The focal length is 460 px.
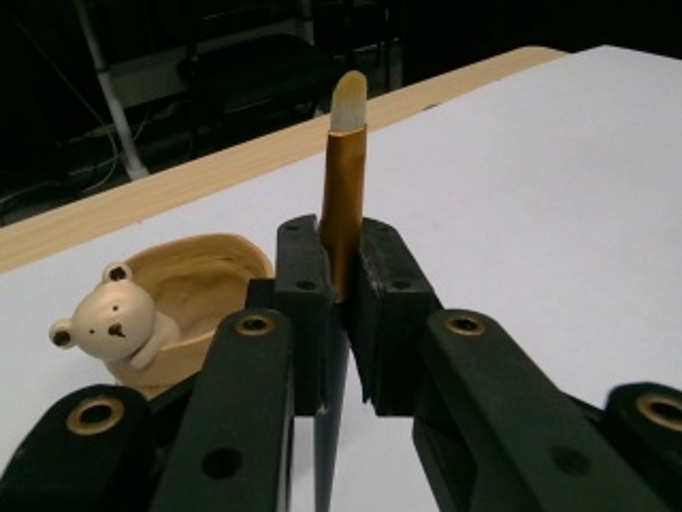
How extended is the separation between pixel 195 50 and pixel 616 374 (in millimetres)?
1075

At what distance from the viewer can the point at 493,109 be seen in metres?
0.469

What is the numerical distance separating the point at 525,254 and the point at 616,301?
0.058 meters

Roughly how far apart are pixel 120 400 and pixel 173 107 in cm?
214.0

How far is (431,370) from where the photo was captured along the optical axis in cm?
7.6

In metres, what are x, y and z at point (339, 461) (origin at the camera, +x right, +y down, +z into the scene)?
(-0.001, 0.093, 0.210)

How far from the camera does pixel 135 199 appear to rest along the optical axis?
1.345 feet

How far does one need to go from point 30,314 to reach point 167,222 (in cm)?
11.4

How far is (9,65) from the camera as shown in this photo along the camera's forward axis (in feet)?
4.425

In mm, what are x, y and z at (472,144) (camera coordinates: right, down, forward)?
(115, -100, 423)

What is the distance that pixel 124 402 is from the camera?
5.9 centimetres

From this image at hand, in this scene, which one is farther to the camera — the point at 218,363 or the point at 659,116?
the point at 659,116

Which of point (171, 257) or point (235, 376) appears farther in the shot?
point (171, 257)

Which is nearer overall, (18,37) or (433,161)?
(433,161)

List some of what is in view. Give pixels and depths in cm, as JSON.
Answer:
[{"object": "cup", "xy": [203, 278], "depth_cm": 22.3}, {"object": "small cream bear", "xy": [111, 321], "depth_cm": 14.6}, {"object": "brush", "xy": [342, 182], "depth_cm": 9.7}]

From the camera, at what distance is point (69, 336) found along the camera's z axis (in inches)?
5.90

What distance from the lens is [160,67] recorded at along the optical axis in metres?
1.474

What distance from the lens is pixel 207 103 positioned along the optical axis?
1125 millimetres
